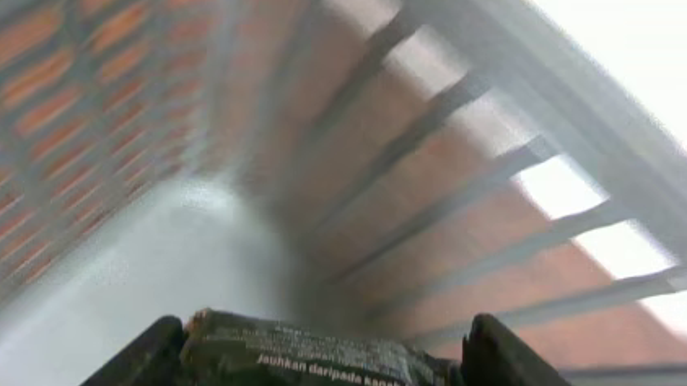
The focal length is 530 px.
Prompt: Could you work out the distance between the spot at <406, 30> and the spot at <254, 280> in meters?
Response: 0.210 metres.

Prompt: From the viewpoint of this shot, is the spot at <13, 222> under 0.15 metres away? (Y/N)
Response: N.

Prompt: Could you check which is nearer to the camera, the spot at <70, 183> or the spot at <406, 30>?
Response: The spot at <406, 30>.

